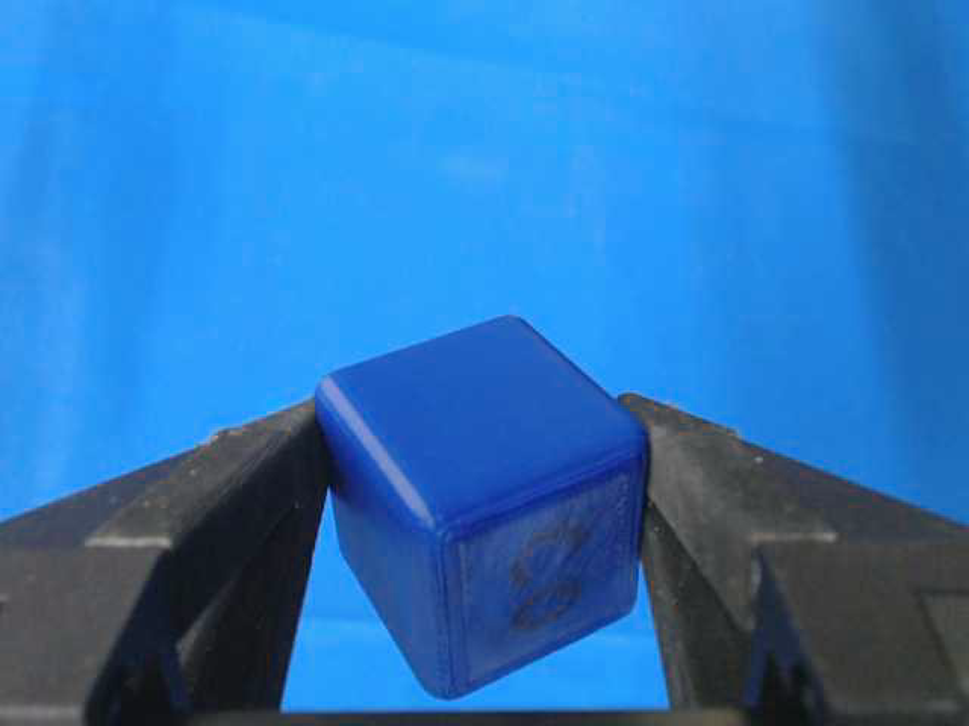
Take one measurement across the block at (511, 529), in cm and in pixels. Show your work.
True span ≈ 4.6 cm
Edge pixels: (419, 344), (569, 643)
Apparent span = sqrt((569 - 419)^2 + (643 - 344)^2) = 335 px
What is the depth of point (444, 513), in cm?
10.9
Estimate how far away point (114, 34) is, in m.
0.45
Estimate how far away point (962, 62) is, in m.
0.55
